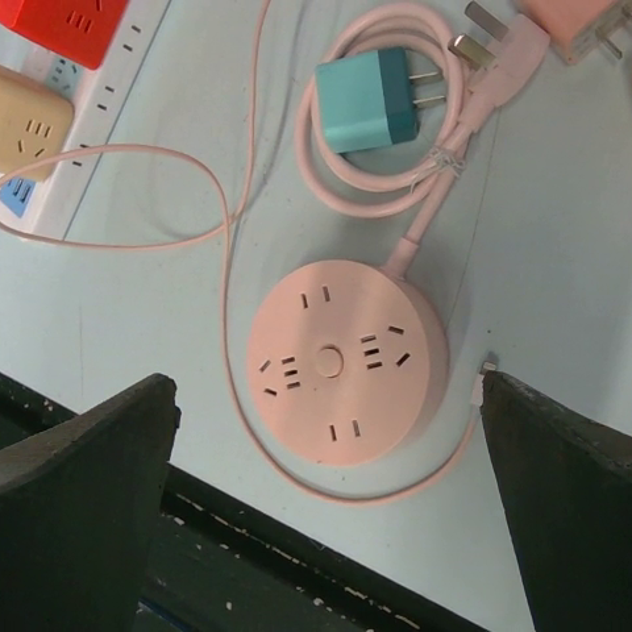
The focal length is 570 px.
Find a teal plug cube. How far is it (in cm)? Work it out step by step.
Position in the image: (365, 91)
Opposite edges: (319, 108), (413, 93)
Size in pixels = √((413 − 319)² + (108 − 93)²) = 95 px
Real size ≈ 4.5 cm
Distance = focal length × real size ÷ size in pixels = 570 × 4.5 ÷ 95 = 27.0 cm
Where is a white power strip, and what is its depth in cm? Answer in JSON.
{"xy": [32, 204], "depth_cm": 38.0}
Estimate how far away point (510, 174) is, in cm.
26.4
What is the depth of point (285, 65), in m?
0.325
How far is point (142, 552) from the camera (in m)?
0.123
